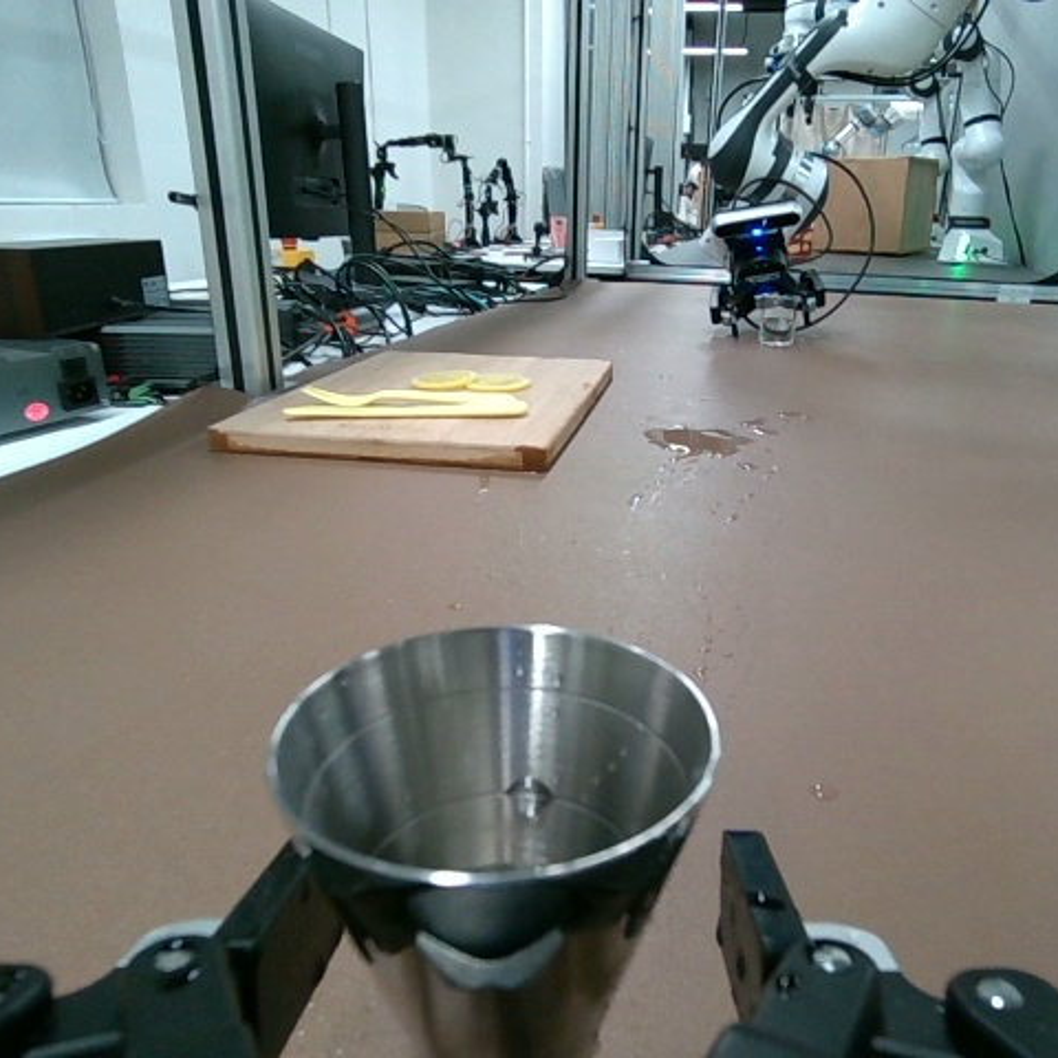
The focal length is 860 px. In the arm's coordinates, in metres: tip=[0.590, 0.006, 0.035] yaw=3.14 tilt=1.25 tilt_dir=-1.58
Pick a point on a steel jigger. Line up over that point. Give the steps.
Steel jigger: pixel (494, 796)
Spot straight below the gripper: (537, 1040)
Offset right in the image ≈ -0.002 m
Offset up in the image ≈ -0.036 m (measured in the arm's xy plane; from this camera angle, the point appears above the landing spot)
Image right, in the arm's axes = (cos(yaw), sin(yaw)) = (cos(3.14), sin(3.14)) = (-1.000, 0.002)
Image up, in the arm's axes = (-sin(yaw), cos(yaw)) = (-0.002, -1.000)
Move = offset right * image right + offset up * image up = -0.002 * (-1.000, 0.002) + (-0.036) * (-0.002, -1.000) = (0.002, 0.036) m
Target = tip + move = (0.590, 0.006) + (0.002, 0.036) = (0.592, 0.042) m
Length of the move = sqrt(0.002^2 + 0.036^2) = 0.036 m
Already lined up (within 0.02 m)? 0.036 >= 0.02, so no
